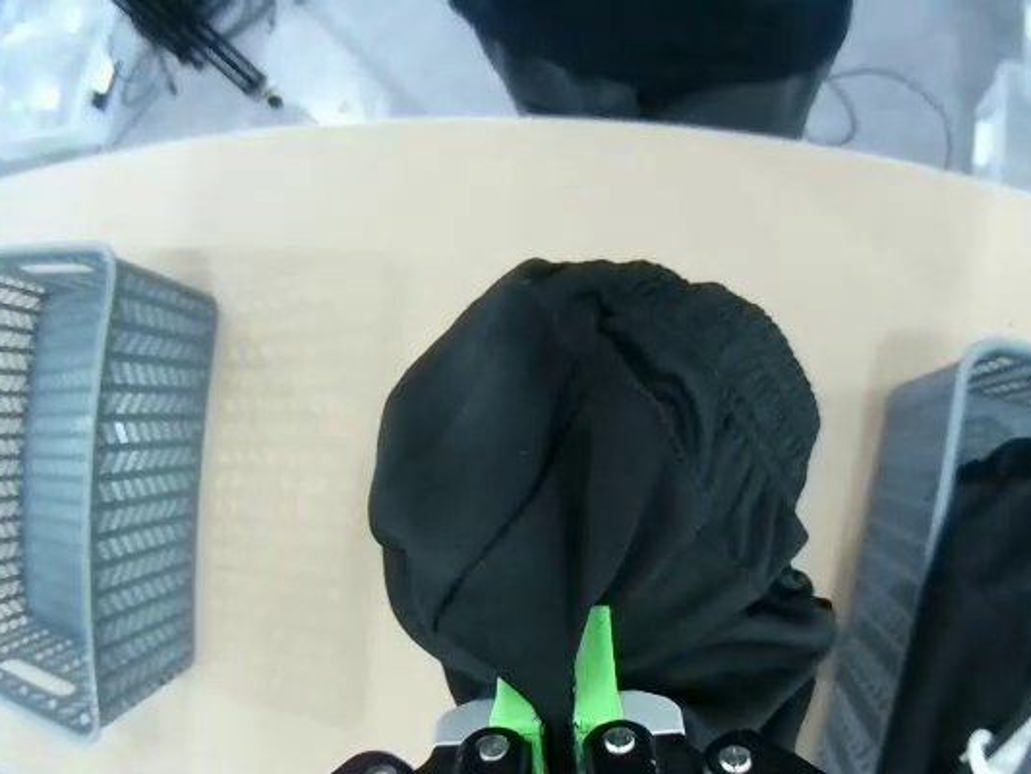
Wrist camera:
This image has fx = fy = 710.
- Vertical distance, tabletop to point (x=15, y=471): 1.5 cm
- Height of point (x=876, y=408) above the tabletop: 0.0 cm
